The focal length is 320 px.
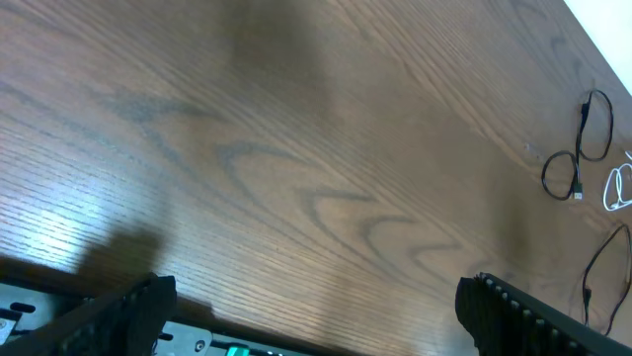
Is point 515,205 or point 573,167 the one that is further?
point 573,167

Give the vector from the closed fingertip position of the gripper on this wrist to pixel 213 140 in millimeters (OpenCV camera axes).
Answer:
(-109, -73, 242)

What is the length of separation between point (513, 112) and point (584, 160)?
0.868ft

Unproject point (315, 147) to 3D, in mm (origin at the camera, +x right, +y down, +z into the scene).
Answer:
(-4, -37, 391)

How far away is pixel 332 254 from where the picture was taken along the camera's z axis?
41.0 centimetres

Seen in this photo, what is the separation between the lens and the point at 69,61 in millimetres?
279

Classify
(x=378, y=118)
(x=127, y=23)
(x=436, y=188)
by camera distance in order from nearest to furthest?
(x=127, y=23), (x=378, y=118), (x=436, y=188)

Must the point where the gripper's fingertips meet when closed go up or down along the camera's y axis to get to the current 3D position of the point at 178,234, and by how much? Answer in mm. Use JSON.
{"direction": "down", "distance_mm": 24}

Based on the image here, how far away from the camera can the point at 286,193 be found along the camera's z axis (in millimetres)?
377

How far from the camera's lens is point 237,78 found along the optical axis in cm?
34.5

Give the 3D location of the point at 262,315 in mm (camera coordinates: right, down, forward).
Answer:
(-65, 159, 371)

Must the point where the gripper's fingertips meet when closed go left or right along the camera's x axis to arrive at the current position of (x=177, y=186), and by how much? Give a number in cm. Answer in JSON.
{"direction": "left", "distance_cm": 14.2}

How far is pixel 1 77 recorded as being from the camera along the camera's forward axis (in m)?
0.259

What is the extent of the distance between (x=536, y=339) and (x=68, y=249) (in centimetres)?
35.0

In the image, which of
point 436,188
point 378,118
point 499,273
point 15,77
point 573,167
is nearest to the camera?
point 15,77

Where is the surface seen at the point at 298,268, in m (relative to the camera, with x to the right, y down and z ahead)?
(-0.024, 0.109, 0.389)

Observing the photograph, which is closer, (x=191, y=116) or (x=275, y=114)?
(x=191, y=116)

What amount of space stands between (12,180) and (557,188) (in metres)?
0.826

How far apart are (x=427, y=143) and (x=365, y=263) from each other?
7.71 inches

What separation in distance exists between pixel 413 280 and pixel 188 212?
333 mm

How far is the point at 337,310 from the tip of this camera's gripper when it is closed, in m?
0.351

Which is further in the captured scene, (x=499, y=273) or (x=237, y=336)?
(x=499, y=273)

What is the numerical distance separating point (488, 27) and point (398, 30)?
0.195 m

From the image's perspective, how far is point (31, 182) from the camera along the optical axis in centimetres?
27.1

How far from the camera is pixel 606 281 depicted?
754 mm

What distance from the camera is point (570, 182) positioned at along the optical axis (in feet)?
2.170

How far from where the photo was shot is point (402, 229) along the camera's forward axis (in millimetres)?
461
